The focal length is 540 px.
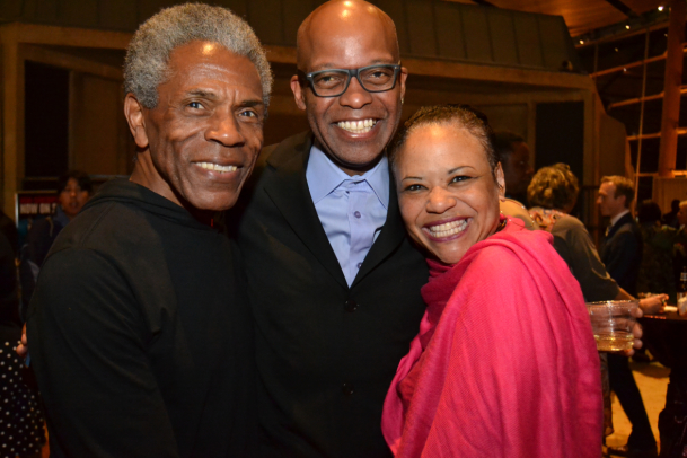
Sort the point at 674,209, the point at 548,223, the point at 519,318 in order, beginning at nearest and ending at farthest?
the point at 519,318 → the point at 548,223 → the point at 674,209

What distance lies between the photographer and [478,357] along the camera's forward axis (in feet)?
4.08

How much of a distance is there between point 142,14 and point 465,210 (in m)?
6.80

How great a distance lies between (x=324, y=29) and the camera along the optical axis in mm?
1843

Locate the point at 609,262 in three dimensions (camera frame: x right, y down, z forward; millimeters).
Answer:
(2505, 313, 5067)

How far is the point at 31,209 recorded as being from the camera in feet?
18.3

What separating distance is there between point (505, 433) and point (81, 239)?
102 centimetres

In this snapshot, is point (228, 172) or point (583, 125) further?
point (583, 125)

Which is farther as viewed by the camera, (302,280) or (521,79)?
(521,79)

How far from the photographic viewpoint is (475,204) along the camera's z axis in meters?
1.52

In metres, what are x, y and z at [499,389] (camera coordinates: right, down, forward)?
(0.35, 0.36, 1.21)

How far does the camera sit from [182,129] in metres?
1.34

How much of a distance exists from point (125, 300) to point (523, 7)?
34.3 feet

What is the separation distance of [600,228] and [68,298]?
33.2 ft

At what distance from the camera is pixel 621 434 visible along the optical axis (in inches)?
177

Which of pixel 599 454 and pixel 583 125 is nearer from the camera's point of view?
pixel 599 454

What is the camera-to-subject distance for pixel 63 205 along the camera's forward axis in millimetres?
4562

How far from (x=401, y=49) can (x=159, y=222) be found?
762 cm

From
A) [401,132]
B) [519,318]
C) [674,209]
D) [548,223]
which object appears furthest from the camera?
[674,209]

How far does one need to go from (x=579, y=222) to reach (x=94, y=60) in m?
6.41

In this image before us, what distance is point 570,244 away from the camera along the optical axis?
368 cm

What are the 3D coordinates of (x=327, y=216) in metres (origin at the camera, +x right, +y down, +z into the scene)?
(-0.05, -0.04, 1.85)

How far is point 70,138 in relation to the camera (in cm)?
695
